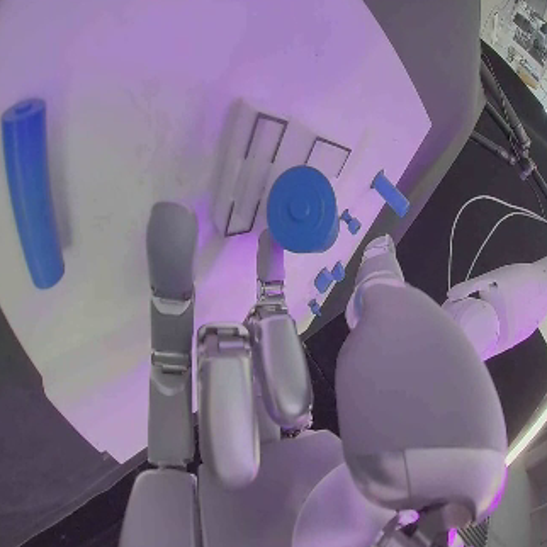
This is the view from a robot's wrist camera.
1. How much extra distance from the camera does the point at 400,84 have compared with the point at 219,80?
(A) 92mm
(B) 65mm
(B) 65mm
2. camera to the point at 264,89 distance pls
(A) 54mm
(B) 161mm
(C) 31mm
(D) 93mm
(D) 93mm
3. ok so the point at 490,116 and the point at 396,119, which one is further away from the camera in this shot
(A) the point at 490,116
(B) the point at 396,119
(A) the point at 490,116
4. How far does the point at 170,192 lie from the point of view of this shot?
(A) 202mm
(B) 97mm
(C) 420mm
(B) 97mm
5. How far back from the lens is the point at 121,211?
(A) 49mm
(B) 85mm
(B) 85mm
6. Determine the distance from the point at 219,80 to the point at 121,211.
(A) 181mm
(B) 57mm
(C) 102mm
(B) 57mm
